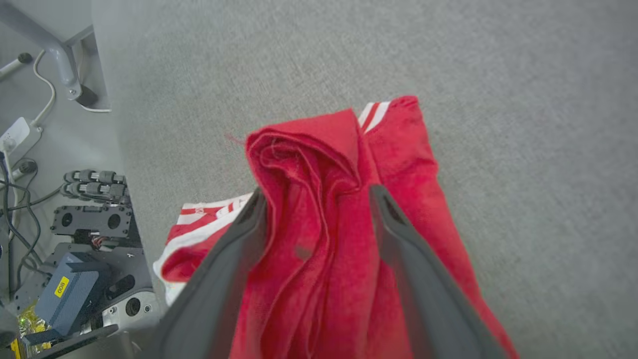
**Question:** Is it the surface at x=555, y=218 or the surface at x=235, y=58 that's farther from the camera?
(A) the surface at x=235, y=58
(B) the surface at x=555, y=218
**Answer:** A

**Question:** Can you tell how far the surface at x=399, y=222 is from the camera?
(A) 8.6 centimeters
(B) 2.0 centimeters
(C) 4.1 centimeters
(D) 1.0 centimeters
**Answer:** A

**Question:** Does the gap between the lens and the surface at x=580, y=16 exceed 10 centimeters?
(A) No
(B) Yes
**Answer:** B

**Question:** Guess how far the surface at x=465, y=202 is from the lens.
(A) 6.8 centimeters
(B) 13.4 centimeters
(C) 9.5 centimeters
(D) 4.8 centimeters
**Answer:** B

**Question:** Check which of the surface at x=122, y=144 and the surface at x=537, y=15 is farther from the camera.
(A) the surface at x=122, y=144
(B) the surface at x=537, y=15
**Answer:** A

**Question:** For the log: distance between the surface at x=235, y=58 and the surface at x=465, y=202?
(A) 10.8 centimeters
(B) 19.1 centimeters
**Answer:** B

